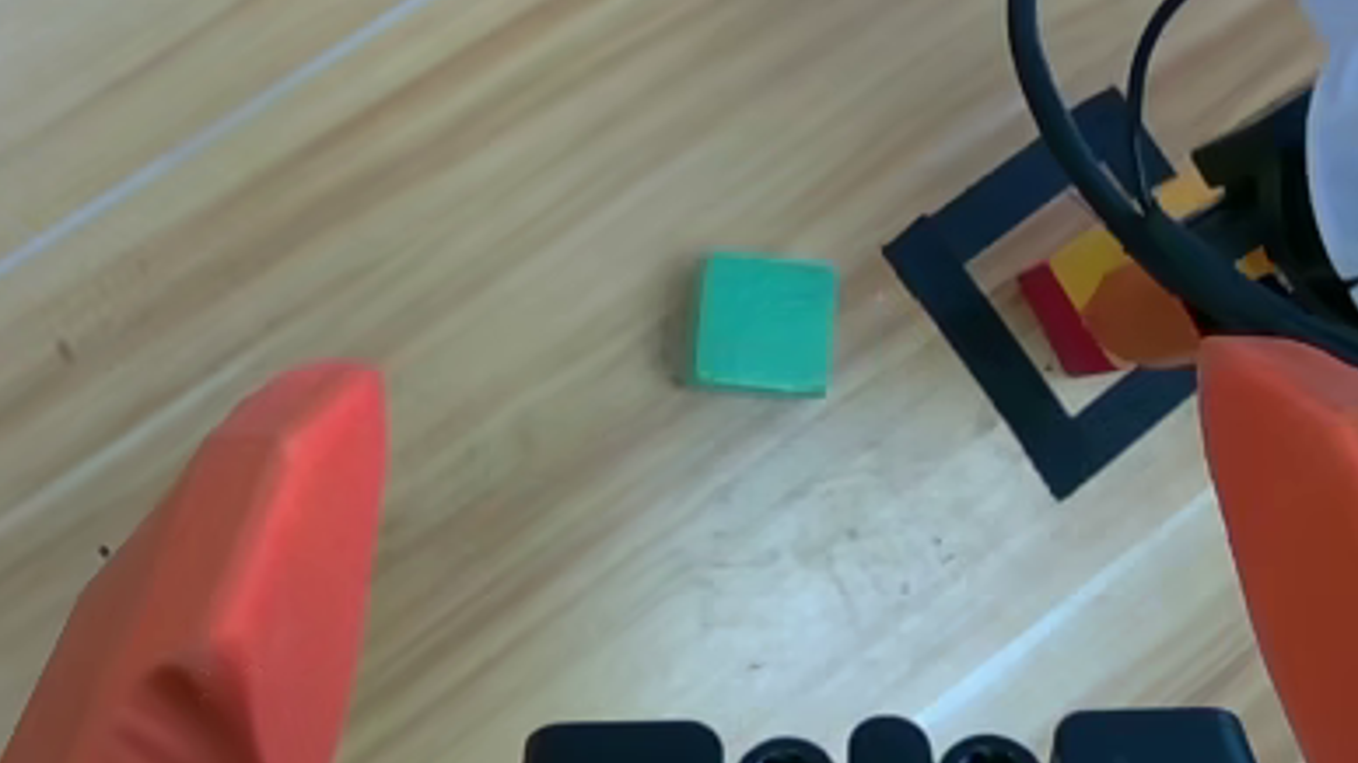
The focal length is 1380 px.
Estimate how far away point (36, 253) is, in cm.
42.6
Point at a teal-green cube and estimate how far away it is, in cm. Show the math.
Location: (757, 327)
Opposite edges: (694, 320), (833, 330)
Apparent size = sqrt((833 - 694)^2 + (330 - 320)^2) = 139 px
Physical size: about 4.2 cm
Distance from the camera = focal length * physical size / apparent size = 1380 * 4.2 / 139 = 41.7 cm
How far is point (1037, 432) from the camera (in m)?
0.46
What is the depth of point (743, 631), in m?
0.44
